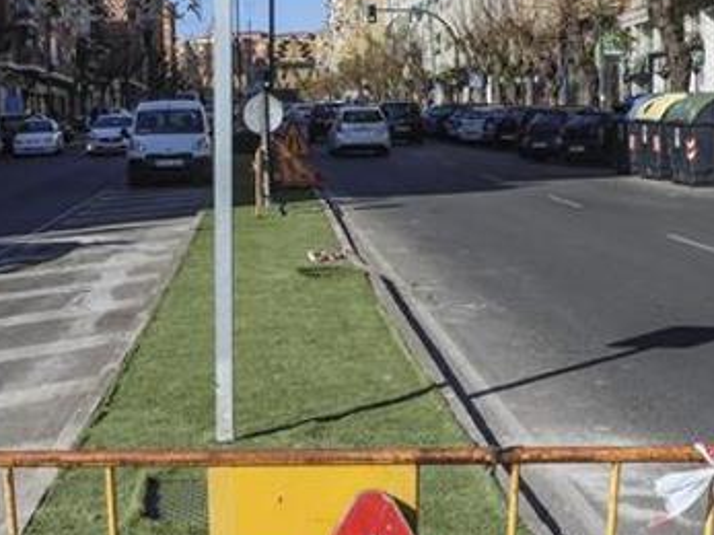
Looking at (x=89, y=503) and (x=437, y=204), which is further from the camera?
(x=437, y=204)

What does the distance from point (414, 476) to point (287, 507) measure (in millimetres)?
314

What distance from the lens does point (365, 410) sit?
8349mm

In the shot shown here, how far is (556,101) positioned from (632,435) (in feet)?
211

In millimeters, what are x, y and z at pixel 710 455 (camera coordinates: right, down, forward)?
(864, 460, 3714)

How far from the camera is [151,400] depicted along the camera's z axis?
876 centimetres

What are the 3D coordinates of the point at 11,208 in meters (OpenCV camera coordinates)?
(-6.06, -1.02, 26.62)

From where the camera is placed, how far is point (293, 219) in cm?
2214

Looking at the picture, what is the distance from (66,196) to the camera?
29.8 metres

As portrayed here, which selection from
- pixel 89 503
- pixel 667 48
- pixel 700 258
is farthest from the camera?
pixel 667 48

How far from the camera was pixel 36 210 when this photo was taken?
25.9 meters

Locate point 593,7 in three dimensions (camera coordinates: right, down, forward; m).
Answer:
(9.26, -10.18, 60.04)

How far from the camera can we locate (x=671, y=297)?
44.5 ft

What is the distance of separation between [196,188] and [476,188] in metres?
6.11

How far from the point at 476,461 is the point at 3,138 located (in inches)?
2266

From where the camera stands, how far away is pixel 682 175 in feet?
106

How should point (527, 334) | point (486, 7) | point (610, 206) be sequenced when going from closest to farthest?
1. point (527, 334)
2. point (610, 206)
3. point (486, 7)

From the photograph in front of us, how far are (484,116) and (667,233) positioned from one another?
1463 inches

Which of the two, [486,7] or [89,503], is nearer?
[89,503]

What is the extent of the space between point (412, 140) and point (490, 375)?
171 feet

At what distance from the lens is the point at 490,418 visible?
8552mm

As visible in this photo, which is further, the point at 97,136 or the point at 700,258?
the point at 97,136

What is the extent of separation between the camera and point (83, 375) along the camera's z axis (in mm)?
10202
